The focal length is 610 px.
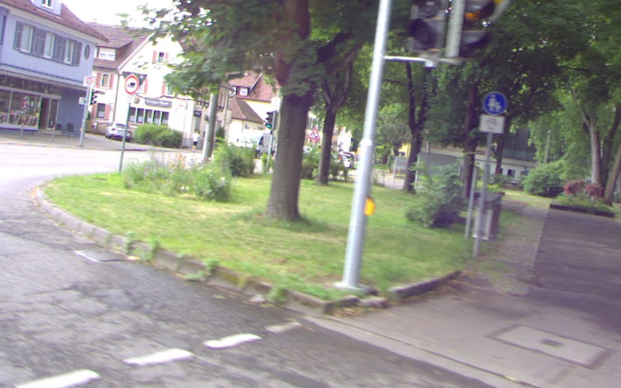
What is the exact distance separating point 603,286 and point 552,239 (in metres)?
6.56

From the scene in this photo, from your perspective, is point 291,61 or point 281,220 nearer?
point 291,61

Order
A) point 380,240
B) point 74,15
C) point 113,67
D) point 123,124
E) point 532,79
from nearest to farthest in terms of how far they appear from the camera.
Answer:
point 380,240 < point 532,79 < point 74,15 < point 123,124 < point 113,67

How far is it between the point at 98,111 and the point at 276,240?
52161mm

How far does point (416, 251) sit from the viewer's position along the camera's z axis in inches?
409

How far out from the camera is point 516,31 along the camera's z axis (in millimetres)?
16306

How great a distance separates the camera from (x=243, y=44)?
375 inches

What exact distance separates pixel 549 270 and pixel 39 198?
9.31m

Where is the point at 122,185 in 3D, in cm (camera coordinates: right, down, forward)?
(-462, -22, 1541)

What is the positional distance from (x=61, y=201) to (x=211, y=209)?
321cm

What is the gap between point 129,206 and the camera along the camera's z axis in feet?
38.6

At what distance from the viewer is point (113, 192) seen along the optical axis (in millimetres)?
14128

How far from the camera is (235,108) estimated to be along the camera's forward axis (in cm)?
7163

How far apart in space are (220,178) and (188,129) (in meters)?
39.8

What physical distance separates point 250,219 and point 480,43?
21.7 feet

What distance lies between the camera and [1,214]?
9426 millimetres

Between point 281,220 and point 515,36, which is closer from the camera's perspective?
point 281,220

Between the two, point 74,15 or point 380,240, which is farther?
point 74,15

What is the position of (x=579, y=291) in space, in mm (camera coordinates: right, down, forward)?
(4047, 1395, 9124)

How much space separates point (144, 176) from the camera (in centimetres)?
1615

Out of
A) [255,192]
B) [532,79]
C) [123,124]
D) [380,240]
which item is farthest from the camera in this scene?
[123,124]

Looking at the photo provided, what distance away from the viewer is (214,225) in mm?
10267

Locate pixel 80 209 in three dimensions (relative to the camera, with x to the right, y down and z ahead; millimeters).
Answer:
(-3624, 221, 9937)
